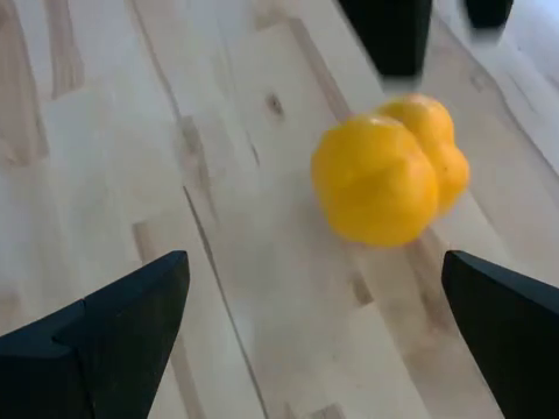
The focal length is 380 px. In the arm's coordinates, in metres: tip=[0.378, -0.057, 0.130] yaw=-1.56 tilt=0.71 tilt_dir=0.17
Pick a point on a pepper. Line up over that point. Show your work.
Pepper: pixel (384, 176)
Spot straight below the gripper: (336, 310)
Offset right in the image ≈ 0.027 m
Offset up in the image ≈ 0.054 m
Image right, in the arm's axes = (cos(yaw), sin(yaw)) = (cos(-1.56), sin(-1.56)) = (0.011, -1.000)
Image up, in the arm's axes = (-sin(yaw), cos(yaw)) = (1.000, 0.011)
Move = offset right × image right + offset up × image up = 0.027 × (0.011, -1.000) + 0.054 × (1.000, 0.011) = (0.054, -0.026) m
Target = tip + move = (0.378, -0.057) + (0.054, -0.026) = (0.432, -0.083) m
Distance to move = √(0.054² + (-0.026)²) = 0.060 m
Lined up before moving (within 0.02 m)? 0.060 ≥ 0.02, so no
